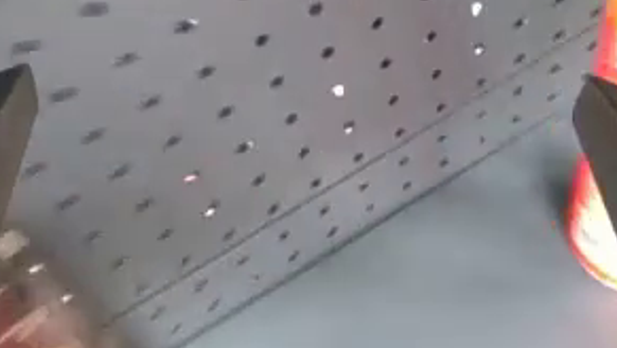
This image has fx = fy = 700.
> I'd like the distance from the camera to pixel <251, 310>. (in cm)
39 centimetres
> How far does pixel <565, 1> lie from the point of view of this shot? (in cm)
36 centimetres
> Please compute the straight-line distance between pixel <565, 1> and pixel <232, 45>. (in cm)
18 centimetres
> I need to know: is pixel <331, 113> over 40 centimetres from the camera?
no
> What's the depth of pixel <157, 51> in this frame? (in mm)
249 millimetres
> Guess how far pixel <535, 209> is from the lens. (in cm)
39 centimetres
